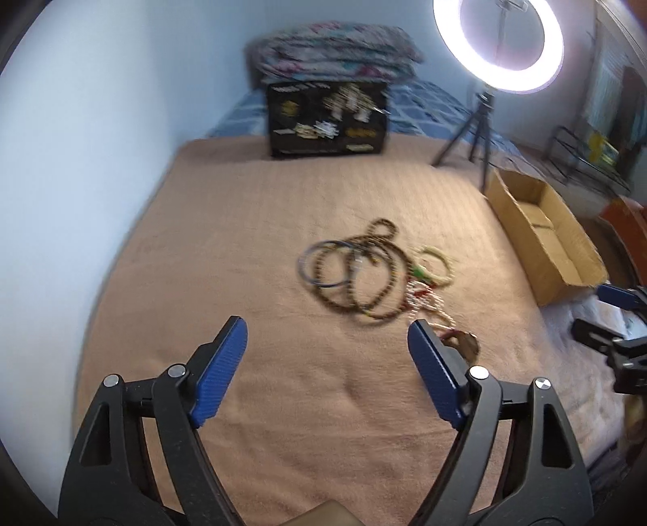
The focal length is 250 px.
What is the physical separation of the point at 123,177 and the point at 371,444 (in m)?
0.520

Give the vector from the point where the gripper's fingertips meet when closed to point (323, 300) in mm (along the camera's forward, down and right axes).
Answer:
(140, 15, -1)

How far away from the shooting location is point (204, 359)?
0.252 feet

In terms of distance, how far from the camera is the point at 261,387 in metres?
0.211

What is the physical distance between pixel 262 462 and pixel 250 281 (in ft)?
0.662

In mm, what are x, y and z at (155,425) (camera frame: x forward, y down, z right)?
(168, 178, -177)

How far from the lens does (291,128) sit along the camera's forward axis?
0.413 metres

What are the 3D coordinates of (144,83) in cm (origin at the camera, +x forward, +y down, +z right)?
(29.9, -33.6, -35.2)

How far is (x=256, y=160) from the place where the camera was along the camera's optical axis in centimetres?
45.5

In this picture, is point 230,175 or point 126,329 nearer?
point 126,329

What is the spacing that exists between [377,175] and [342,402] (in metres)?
0.365

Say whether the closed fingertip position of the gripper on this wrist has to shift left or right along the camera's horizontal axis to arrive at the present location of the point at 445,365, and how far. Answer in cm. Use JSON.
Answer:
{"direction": "right", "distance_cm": 4.3}

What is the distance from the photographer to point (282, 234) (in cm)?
33.1

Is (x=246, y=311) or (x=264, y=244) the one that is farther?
(x=264, y=244)

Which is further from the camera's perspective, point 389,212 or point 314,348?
point 389,212

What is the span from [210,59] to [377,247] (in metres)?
0.749

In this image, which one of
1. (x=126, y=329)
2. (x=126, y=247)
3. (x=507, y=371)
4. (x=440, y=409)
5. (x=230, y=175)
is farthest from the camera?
(x=230, y=175)

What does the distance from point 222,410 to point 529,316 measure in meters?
0.383

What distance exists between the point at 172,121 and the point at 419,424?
0.688m

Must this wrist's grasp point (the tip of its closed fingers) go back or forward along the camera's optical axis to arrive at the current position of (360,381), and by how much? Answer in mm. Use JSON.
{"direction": "forward", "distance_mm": 85}

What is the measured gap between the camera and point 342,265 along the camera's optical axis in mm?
300

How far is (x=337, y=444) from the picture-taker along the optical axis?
177 millimetres

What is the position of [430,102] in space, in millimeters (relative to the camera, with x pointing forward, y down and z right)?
(838, -641, 442)

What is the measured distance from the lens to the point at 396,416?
191mm

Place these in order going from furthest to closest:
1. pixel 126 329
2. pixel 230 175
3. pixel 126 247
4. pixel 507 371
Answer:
pixel 230 175 > pixel 126 247 > pixel 126 329 > pixel 507 371

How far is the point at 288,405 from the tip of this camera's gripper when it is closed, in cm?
13.1

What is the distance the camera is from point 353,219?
35.0 centimetres
